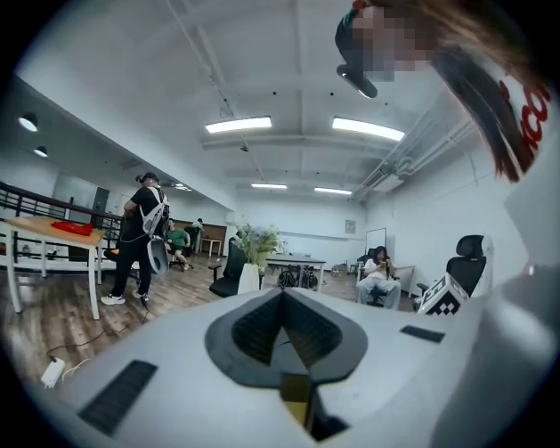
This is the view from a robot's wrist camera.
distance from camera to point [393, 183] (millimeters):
2839
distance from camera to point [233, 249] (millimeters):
1751
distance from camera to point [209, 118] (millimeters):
2393
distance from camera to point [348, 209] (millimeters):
4938
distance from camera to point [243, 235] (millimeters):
447
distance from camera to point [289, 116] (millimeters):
2339
